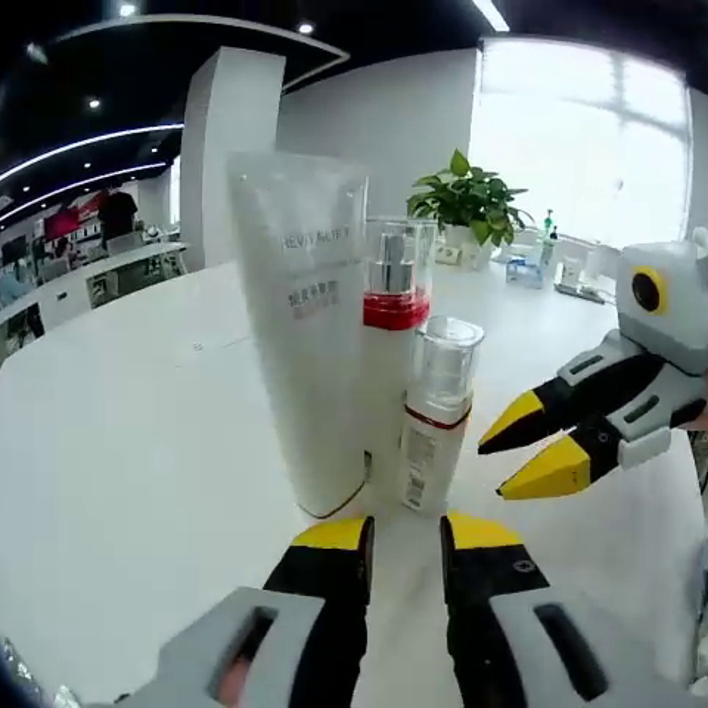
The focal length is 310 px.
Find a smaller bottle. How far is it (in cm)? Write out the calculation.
Position in the image: (438, 404)
Endpoints: (404, 408), (466, 420)
Size in the image = √((466 − 404)² + (420 − 408)²) = 63 px
True size ≈ 3.1 cm
Distance = focal length × true size / size in the image = 310 × 3.1 / 63 = 15.3 cm
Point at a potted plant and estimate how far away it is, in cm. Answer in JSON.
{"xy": [468, 198], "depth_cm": 84.1}
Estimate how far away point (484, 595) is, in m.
0.06
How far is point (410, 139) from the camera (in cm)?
209.1
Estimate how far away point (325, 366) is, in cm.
11.3
